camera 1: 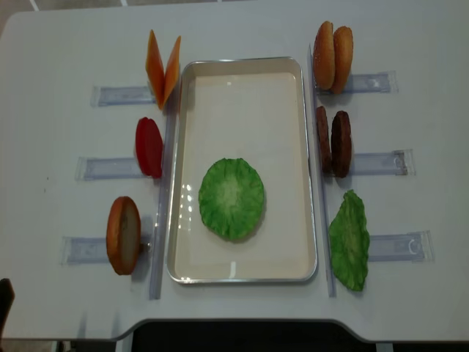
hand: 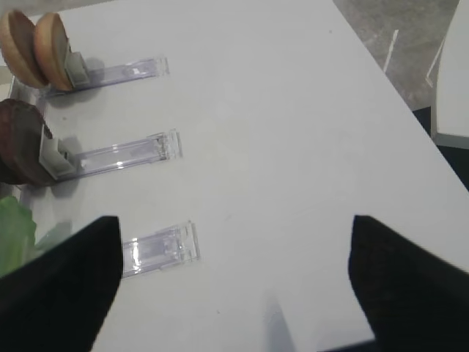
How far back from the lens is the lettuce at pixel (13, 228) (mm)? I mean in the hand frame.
Roughly 290 mm.

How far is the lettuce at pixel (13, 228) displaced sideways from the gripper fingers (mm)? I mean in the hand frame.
178 mm left, approximately.

